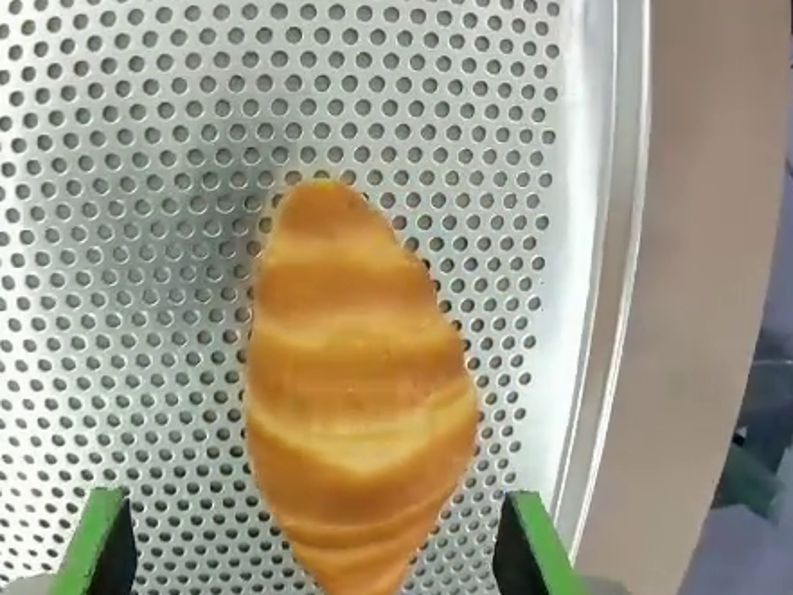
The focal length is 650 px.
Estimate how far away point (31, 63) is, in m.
0.17
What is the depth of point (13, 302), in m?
0.19
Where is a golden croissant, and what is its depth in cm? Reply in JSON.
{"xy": [356, 390], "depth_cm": 16.3}
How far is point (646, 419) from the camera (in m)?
0.23
